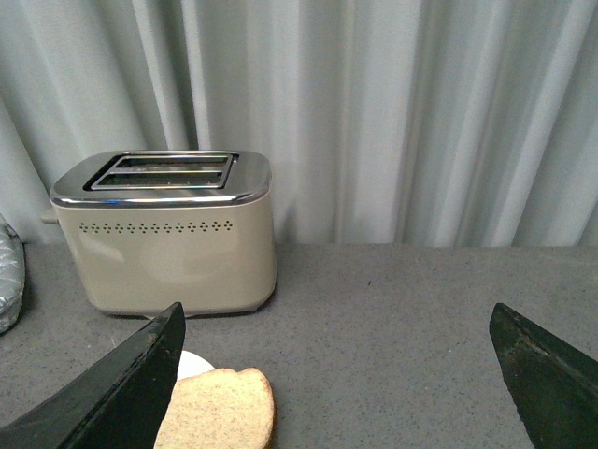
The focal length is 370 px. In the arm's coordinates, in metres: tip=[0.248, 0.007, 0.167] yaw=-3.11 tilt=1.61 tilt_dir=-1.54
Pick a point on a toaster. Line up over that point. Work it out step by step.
Toaster: at (169, 243)
Spot straight below the gripper: below the image
Gap right in the image ≈ -0.161 m
Gap up in the image ≈ 0.290 m
Image right, in the arm's axes = (cos(yaw), sin(yaw)) = (cos(-3.11), sin(-3.11)) = (-1.000, -0.032)
Image up, in the arm's axes = (-sin(yaw), cos(yaw)) = (0.032, -1.000)
Move = gap right * image right + gap up * image up = -0.161 * (-1.000, -0.032) + 0.290 * (0.032, -1.000) = (0.170, -0.285) m
Target = tip + move = (0.248, 0.007) + (0.170, -0.285) = (0.418, -0.278) m
Distance to move = sqrt(0.170^2 + (-0.285)^2) = 0.332 m
Lined up before moving (within 0.02 m)? 0.332 >= 0.02, so no
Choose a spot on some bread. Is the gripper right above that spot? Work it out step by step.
Bread: at (220, 407)
Spot straight below the gripper: below the image
Gap right in the image ≈ -0.091 m
Gap up in the image ≈ 0.158 m
Image right, in the arm's axes = (cos(yaw), sin(yaw)) = (cos(-3.11), sin(-3.11)) = (-1.000, -0.032)
Image up, in the arm's axes = (-sin(yaw), cos(yaw)) = (0.032, -1.000)
Move = gap right * image right + gap up * image up = -0.091 * (-1.000, -0.032) + 0.158 * (0.032, -1.000) = (0.096, -0.155) m
Target = tip + move = (0.248, 0.007) + (0.096, -0.155) = (0.344, -0.148) m
Distance to move = sqrt(0.096^2 + (-0.155)^2) = 0.182 m
Lined up (within 0.02 m)? 0.182 >= 0.02, so no
